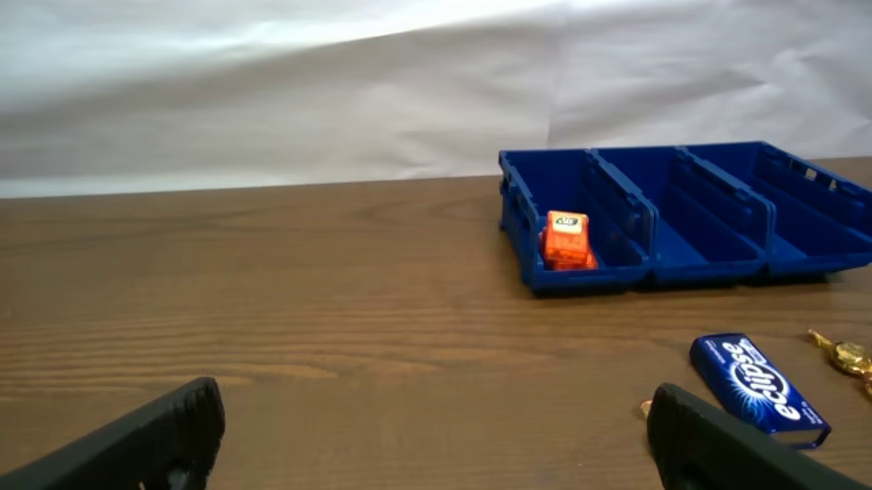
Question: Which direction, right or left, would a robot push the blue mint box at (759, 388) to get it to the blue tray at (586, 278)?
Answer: Left

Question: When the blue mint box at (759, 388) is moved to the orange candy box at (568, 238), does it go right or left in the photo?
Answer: Left

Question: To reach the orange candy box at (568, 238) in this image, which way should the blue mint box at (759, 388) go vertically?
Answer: Up

